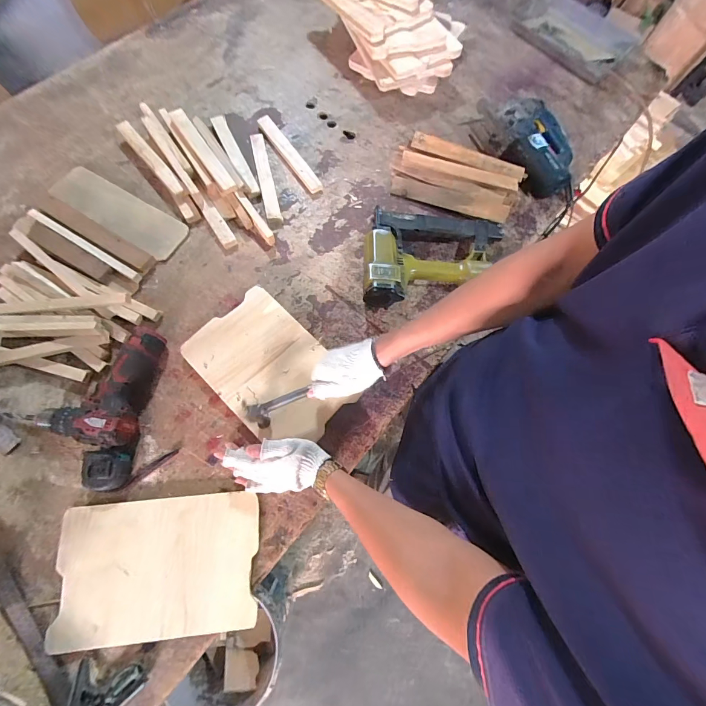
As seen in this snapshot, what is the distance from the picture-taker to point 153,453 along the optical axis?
57.4 centimetres

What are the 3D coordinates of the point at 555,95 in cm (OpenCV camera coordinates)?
(49.1, -62.4, 85.2)

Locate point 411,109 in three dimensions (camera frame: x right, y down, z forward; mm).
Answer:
(140, -578, 835)

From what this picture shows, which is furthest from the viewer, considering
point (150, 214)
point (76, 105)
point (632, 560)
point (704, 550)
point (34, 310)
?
point (76, 105)

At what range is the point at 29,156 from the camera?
2.423 ft

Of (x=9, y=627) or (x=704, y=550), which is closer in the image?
(x=704, y=550)

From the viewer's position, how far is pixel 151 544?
0.525 m

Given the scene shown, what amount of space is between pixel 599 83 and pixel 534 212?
41.4cm

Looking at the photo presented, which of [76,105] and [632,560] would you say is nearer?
[632,560]

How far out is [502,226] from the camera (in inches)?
29.55

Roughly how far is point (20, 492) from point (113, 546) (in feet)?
0.563

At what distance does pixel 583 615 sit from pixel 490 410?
171 mm

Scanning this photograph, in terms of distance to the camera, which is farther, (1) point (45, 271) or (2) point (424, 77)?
(2) point (424, 77)

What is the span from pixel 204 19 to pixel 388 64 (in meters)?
0.524

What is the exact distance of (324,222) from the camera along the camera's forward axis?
73.5cm

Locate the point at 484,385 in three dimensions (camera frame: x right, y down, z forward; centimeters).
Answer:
(13.5, 3.4, 36.2)

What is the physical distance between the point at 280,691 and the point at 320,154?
1454mm

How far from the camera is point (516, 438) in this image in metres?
0.303

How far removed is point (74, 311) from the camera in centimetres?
61.0

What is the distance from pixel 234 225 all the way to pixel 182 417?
0.391m

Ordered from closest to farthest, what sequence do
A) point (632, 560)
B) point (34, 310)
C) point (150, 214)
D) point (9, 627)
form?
point (632, 560) → point (9, 627) → point (34, 310) → point (150, 214)

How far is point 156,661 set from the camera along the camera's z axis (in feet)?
1.599

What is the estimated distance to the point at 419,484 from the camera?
45.6 cm
